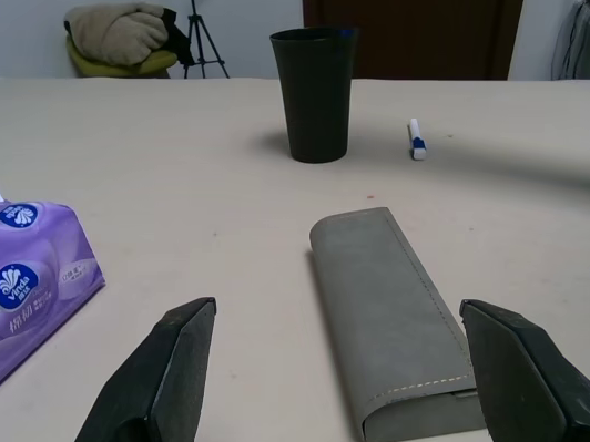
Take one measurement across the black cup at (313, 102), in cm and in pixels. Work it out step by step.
Real span: about 13.1 cm
Opposite edges: (313, 28), (313, 162)
Apparent span = 162 - 28 = 134 px
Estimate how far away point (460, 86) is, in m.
0.625
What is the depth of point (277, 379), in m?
0.217
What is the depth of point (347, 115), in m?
0.432
